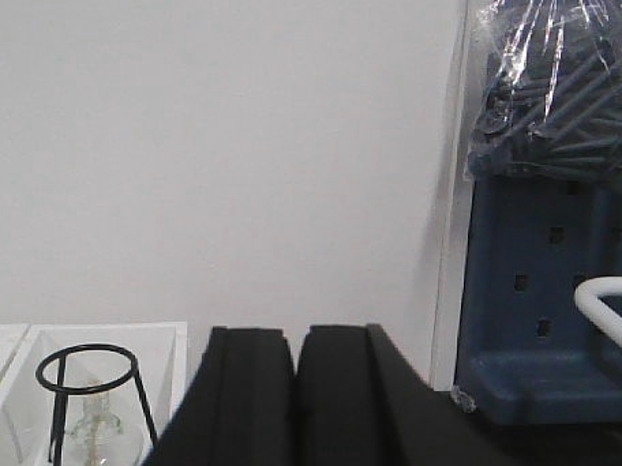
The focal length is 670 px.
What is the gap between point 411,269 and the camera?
794 millimetres

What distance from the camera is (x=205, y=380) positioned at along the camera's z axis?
0.329 ft

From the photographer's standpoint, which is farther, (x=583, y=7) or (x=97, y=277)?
(x=97, y=277)

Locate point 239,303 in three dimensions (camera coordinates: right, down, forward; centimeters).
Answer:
(-8.3, 8.1, 77.7)

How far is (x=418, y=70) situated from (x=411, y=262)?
0.222m

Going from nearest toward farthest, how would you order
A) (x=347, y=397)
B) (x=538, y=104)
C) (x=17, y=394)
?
(x=347, y=397), (x=17, y=394), (x=538, y=104)

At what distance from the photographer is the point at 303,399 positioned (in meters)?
0.097

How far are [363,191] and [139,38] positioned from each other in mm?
292

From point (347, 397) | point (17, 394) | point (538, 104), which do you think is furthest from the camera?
point (538, 104)

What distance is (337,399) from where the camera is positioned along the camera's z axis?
9.7cm

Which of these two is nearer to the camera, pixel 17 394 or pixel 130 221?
pixel 17 394

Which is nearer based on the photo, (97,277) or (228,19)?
(228,19)

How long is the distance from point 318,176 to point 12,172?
1.068 ft

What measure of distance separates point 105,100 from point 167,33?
9.5 cm

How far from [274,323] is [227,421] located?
706 mm

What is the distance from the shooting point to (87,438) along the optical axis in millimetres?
578

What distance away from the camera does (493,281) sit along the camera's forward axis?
780mm

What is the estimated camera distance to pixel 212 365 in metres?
0.104

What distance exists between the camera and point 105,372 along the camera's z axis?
2.021ft

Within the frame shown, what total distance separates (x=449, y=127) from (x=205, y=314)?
0.349m

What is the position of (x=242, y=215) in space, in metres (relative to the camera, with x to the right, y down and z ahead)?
(-0.077, -0.019, 0.747)

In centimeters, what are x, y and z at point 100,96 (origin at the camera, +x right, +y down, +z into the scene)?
(-22.0, -14.3, 68.9)

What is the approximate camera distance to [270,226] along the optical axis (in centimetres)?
75.5
